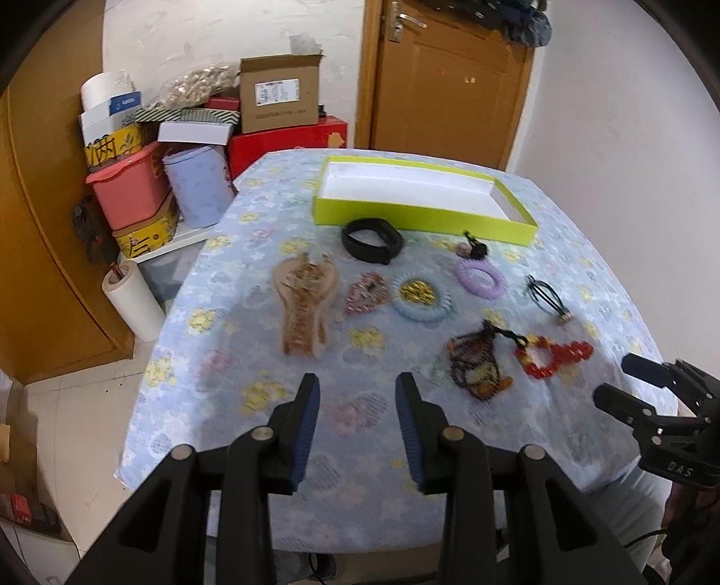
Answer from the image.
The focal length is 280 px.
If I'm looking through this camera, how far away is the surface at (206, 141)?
about 0.564 m
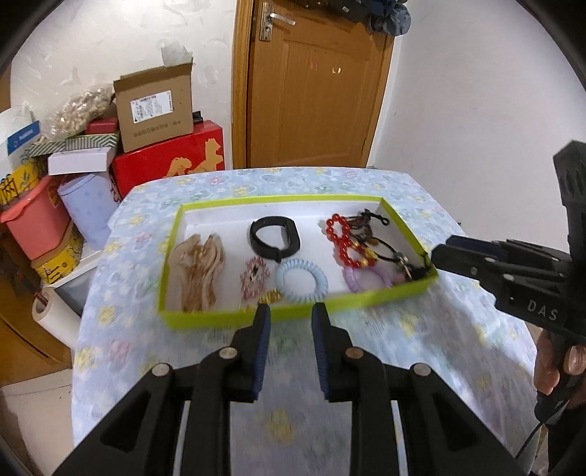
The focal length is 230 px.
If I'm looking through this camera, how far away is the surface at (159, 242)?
about 0.249 m
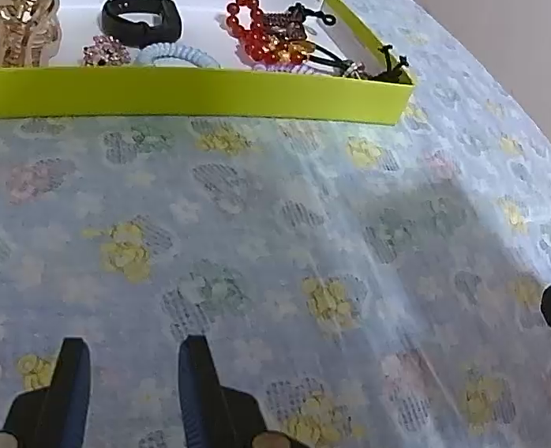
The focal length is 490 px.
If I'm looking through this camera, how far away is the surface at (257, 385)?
about 0.175 m
